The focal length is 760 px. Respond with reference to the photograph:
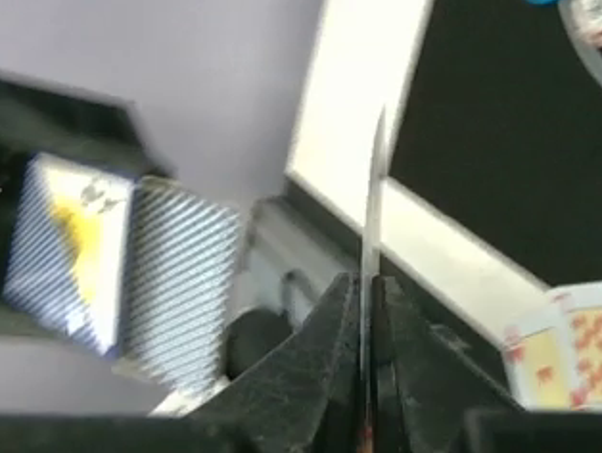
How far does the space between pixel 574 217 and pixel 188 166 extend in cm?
45.2

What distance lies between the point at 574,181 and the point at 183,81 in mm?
435

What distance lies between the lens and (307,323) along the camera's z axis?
0.113 metres

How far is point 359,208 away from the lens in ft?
2.252

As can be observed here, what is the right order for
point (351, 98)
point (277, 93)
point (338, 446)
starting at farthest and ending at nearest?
point (277, 93) → point (351, 98) → point (338, 446)

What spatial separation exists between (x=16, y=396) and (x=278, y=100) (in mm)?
413

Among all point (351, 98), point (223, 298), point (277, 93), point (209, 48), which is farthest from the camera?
point (277, 93)

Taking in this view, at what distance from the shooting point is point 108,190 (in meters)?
0.276

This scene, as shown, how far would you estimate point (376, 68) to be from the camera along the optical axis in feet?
2.176

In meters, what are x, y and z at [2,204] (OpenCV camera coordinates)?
(-0.124, -0.010, 0.329)

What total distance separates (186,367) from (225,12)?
0.567m

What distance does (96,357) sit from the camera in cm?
85.0

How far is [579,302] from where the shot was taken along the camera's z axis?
46.4 cm

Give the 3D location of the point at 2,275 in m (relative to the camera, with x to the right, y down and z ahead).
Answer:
(-0.126, 0.020, 0.337)

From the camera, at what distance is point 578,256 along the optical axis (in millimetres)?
466

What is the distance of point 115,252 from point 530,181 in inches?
12.72

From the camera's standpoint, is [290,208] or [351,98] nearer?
[351,98]

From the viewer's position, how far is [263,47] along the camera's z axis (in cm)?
79.2

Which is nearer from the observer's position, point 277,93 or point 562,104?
point 562,104

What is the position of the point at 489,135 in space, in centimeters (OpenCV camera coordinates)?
(13.8, -6.6, 53.9)

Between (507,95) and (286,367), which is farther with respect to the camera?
(507,95)

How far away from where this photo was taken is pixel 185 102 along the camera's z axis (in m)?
0.780

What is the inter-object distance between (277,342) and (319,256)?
173 millimetres
